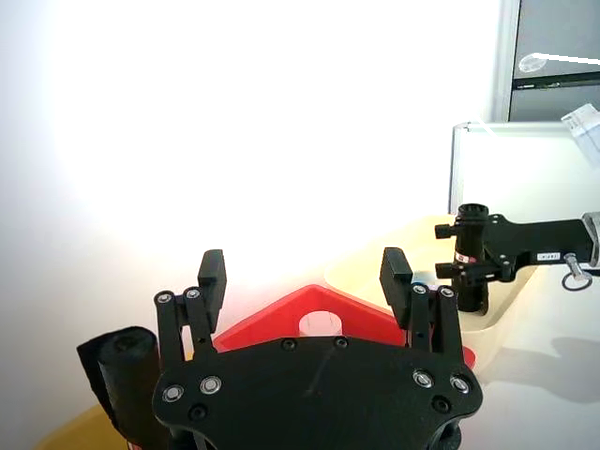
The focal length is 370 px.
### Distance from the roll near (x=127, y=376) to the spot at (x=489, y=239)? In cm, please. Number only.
42.7

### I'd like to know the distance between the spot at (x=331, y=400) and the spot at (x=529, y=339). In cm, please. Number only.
59.1

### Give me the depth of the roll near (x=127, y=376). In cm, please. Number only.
27.2

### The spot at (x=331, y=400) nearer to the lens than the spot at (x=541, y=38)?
yes

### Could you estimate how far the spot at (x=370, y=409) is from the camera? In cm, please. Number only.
11.0

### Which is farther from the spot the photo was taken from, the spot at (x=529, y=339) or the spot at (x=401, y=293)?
spot at (x=529, y=339)

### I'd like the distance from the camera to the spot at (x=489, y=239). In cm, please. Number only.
46.4

